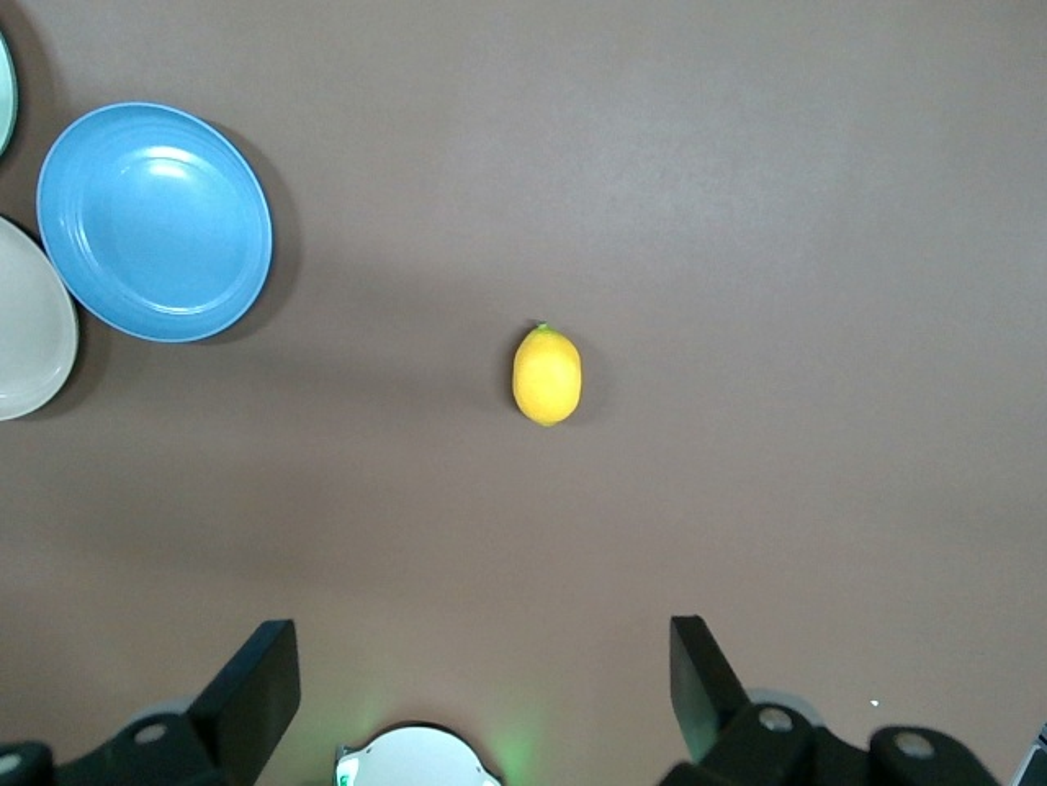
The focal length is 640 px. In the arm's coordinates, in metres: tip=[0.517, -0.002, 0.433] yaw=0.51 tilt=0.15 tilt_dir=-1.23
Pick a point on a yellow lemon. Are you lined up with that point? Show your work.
Yellow lemon: at (548, 375)
Going straight down, the gripper lands at: (521, 343)
Gap right in the picture ≈ 0.022 m
Gap up in the picture ≈ -0.022 m
Picture right, in the arm's axes = (cos(yaw), sin(yaw)) = (cos(0.51), sin(0.51)) = (0.873, 0.488)
Picture up, in the arm's axes = (-sin(yaw), cos(yaw)) = (-0.488, 0.873)
Move = gap right * picture right + gap up * picture up = 0.022 * (0.873, 0.488) + (-0.022) * (-0.488, 0.873) = (0.030, -0.008) m
New position = tip + move = (0.517, -0.002) + (0.030, -0.008) = (0.547, -0.010) m
Length of the move = sqrt(0.030^2 + (-0.008)^2) = 0.031 m
Lined up (within 0.02 m)? 0.031 >= 0.02, so no
